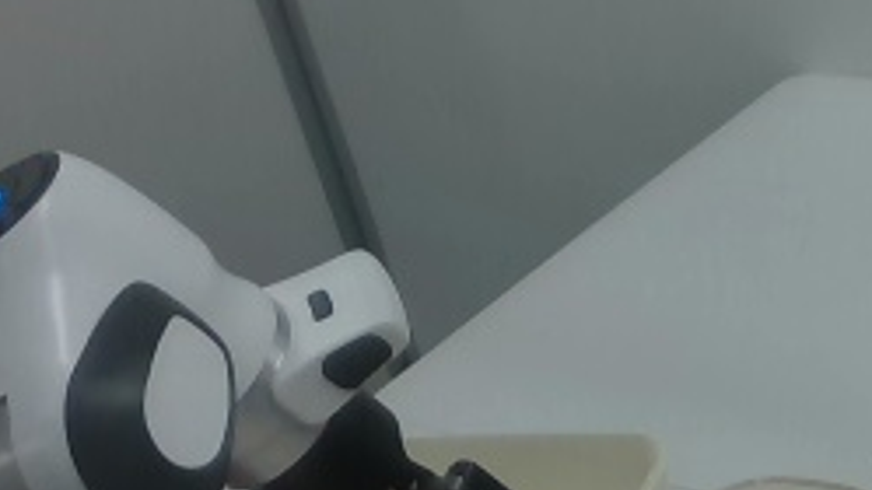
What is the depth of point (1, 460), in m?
0.873
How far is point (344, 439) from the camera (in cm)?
102.4
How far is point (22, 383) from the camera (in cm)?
87.7
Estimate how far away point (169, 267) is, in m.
0.934
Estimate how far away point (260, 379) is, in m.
0.975
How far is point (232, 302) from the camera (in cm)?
97.0
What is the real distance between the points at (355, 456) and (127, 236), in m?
0.166
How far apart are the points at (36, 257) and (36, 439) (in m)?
0.080
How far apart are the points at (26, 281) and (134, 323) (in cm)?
4.7
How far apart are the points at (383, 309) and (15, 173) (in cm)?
17.2
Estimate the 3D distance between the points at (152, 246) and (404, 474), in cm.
18.4
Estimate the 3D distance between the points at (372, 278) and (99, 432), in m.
0.184
